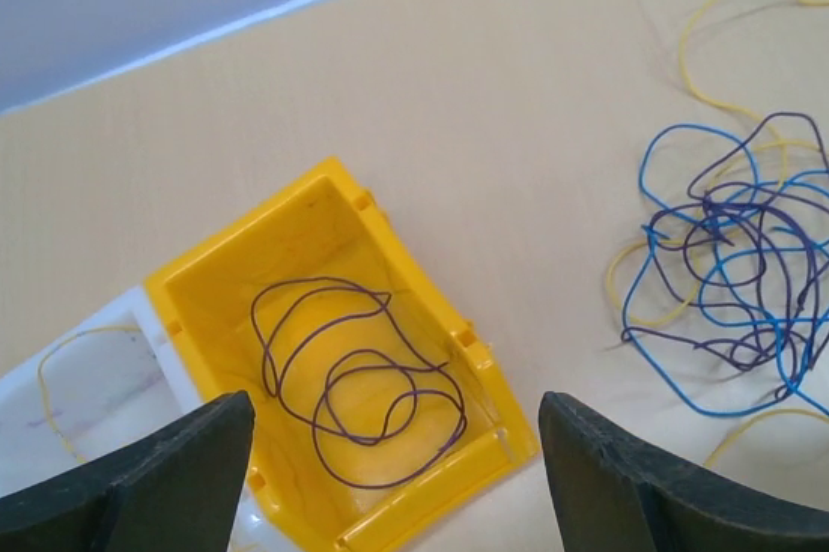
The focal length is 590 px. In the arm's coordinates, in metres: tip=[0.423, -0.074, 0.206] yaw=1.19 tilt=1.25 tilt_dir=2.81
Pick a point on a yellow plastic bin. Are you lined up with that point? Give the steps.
Yellow plastic bin: at (321, 236)
Spot straight below the gripper: (456, 476)
Offset right in the image ≈ -0.073 m
Offset up in the image ≈ 0.137 m
Image right, in the arm's axes = (cos(yaw), sin(yaw)) = (cos(1.19), sin(1.19)) = (0.372, 0.928)
Image up, in the arm's axes = (-sin(yaw), cos(yaw)) = (-0.928, 0.372)
Move = offset right × image right + offset up × image up = -0.073 × (0.372, 0.928) + 0.137 × (-0.928, 0.372) = (-0.154, -0.017) m
Target = tip + move = (0.423, -0.074) + (-0.154, -0.017) = (0.269, -0.091) m
Distance to move = √((-0.154)² + (-0.017)²) = 0.155 m
Lined up (within 0.02 m)? 0.155 ≥ 0.02, so no
